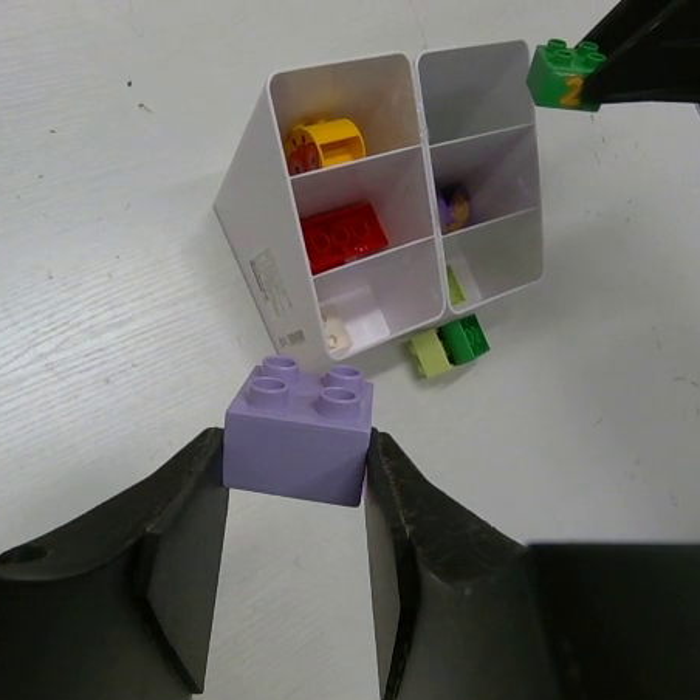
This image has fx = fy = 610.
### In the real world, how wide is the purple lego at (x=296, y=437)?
It measures about 3.1 centimetres.

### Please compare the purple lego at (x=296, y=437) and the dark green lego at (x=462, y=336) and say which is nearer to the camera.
Pretty sure it's the purple lego.

